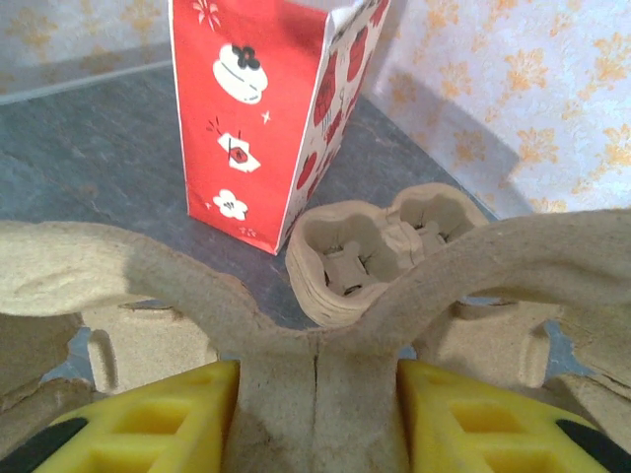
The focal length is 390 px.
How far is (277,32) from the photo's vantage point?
23.3cm

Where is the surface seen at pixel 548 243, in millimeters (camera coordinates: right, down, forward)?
(37, 2, 62)

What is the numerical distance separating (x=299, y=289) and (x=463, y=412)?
28.0 centimetres

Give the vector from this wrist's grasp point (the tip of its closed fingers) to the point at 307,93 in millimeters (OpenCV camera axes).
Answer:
(-9, -130, 166)

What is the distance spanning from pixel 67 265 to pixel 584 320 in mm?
104

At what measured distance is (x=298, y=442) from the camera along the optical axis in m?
0.07

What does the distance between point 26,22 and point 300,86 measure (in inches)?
18.35

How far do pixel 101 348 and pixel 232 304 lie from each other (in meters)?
0.05

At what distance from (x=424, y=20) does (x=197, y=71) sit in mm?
392

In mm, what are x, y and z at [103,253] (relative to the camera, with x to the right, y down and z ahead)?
(-35, 3, 62)

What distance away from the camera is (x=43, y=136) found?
44.9 centimetres

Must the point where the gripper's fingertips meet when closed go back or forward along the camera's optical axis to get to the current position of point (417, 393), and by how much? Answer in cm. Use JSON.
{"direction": "back", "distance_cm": 2.0}

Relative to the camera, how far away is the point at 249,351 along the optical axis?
0.07 meters

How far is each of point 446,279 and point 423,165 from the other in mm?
538

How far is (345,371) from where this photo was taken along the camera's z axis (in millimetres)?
68

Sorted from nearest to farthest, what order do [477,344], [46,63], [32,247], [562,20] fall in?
[32,247] < [477,344] < [562,20] < [46,63]

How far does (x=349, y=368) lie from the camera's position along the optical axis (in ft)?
0.22

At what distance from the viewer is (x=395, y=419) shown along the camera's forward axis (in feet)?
0.23

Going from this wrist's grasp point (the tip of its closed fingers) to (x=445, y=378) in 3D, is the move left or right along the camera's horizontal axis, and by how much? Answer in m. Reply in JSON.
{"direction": "right", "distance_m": 0.025}

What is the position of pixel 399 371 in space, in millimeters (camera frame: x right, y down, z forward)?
(18, 31, 87)

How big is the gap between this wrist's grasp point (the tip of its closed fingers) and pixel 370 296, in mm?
234

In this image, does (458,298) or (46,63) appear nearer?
(458,298)

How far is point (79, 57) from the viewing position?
0.56m

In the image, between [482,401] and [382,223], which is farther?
[382,223]

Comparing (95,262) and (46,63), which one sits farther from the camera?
(46,63)

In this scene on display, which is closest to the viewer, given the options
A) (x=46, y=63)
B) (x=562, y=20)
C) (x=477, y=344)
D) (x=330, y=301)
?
(x=477, y=344)

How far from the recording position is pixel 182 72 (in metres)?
0.28
